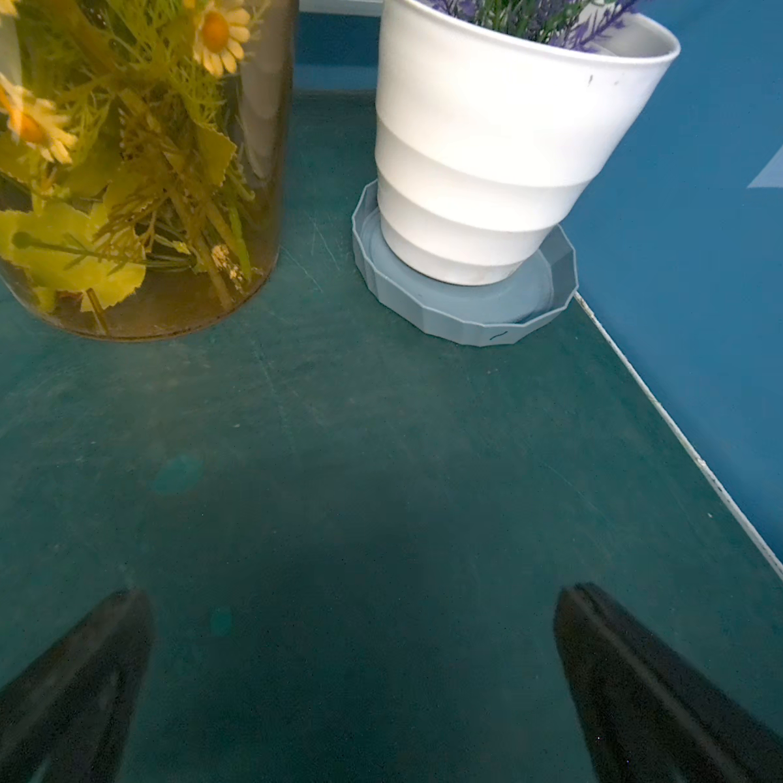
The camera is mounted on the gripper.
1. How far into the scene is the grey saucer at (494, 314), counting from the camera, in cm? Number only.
25.8
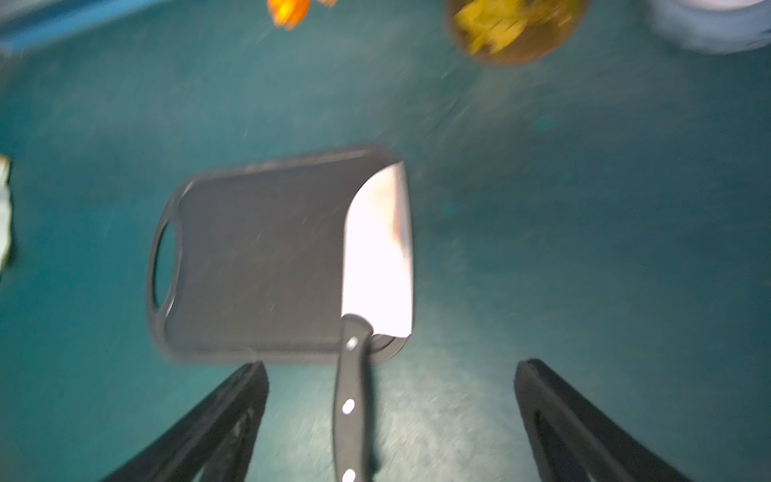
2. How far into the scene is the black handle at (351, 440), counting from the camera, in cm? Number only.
22.8
